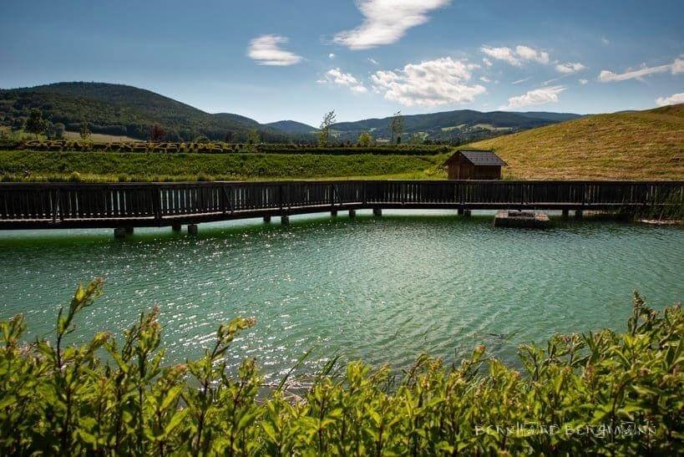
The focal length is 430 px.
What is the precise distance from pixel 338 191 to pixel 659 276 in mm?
17075

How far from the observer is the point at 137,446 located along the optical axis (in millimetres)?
2252

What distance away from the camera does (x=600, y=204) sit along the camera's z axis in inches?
1018

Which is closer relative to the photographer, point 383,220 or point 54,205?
point 54,205

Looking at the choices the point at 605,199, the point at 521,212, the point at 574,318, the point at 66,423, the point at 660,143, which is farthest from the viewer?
the point at 660,143

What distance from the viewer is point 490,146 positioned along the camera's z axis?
70062 mm

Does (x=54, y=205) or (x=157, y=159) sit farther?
(x=157, y=159)

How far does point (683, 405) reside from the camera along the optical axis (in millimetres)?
2123

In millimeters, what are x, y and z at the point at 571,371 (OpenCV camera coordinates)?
(1464, 910, 2752)

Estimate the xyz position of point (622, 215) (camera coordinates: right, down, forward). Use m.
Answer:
(15.82, -0.71, 24.33)

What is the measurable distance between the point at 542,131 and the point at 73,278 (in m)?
71.6

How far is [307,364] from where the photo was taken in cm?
701

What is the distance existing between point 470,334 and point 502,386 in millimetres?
5546

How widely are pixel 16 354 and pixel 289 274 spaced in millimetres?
10016

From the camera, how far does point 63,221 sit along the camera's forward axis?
17922mm

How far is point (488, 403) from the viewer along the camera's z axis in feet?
9.24

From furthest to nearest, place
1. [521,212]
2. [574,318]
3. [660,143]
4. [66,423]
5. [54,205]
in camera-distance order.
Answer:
[660,143]
[521,212]
[54,205]
[574,318]
[66,423]

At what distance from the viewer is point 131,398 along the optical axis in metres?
2.27

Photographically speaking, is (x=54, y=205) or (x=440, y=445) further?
(x=54, y=205)

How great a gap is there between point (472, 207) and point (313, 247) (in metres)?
13.8

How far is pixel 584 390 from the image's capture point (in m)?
2.54

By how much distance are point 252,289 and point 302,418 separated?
8.84 meters

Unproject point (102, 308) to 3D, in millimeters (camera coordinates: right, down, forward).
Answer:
(-5219, 1746, 9398)
